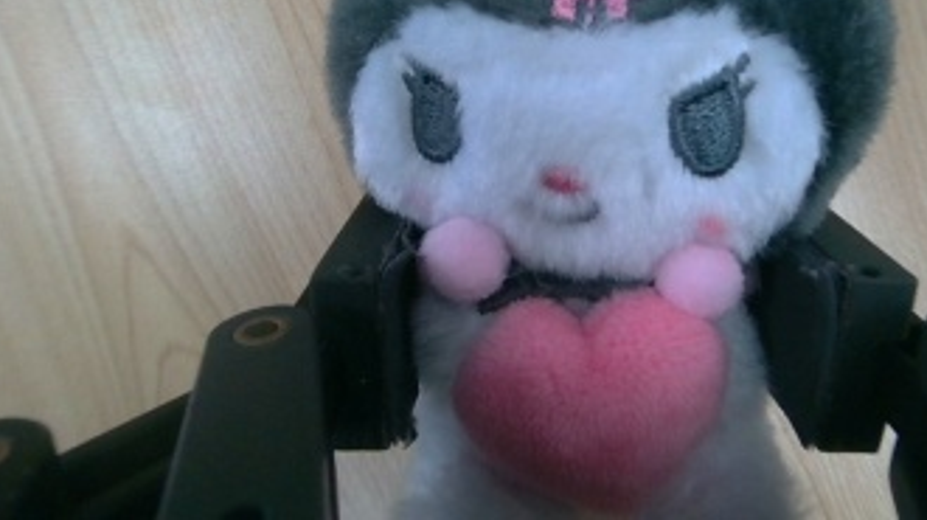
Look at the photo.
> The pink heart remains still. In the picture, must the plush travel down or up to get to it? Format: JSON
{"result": "down"}
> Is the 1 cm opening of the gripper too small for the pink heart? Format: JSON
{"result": true}
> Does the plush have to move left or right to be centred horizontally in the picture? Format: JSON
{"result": "left"}
